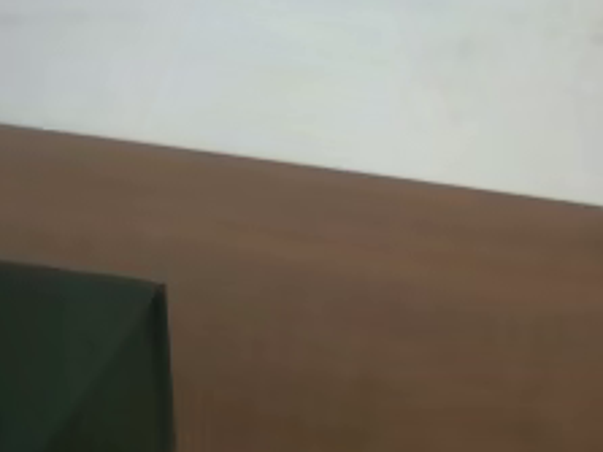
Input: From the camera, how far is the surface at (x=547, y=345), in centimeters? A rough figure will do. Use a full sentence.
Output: Measured from the camera, the surface at (x=547, y=345) is 45 centimeters away.
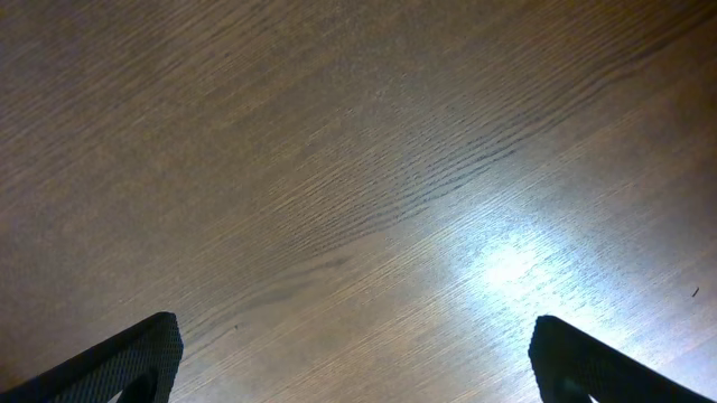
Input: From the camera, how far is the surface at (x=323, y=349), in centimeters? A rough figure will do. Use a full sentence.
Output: Measured from the camera, the surface at (x=323, y=349) is 31 centimeters away.
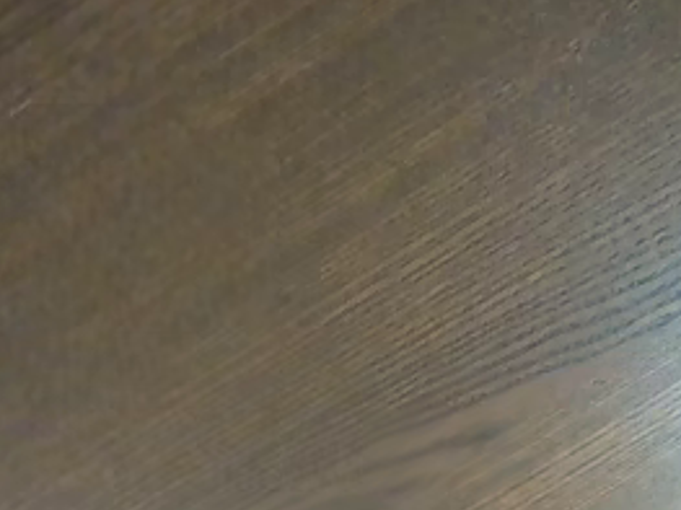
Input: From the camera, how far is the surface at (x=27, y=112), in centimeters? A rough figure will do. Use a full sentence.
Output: Measured from the camera, the surface at (x=27, y=112) is 28 centimeters away.
